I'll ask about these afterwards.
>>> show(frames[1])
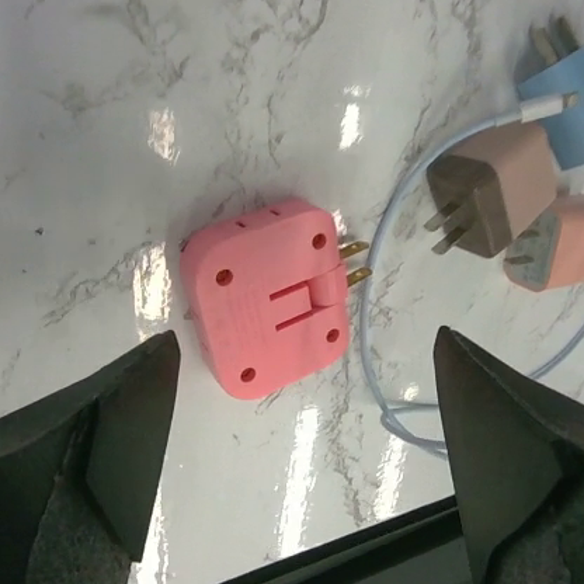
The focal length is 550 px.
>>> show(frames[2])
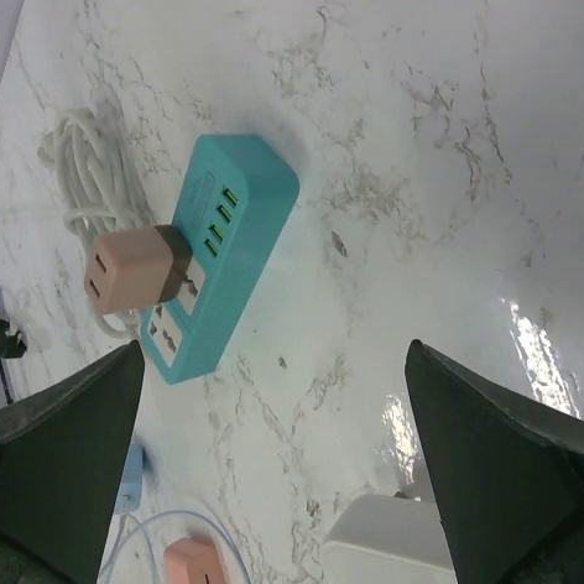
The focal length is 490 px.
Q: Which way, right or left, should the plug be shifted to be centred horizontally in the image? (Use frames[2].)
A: Right.
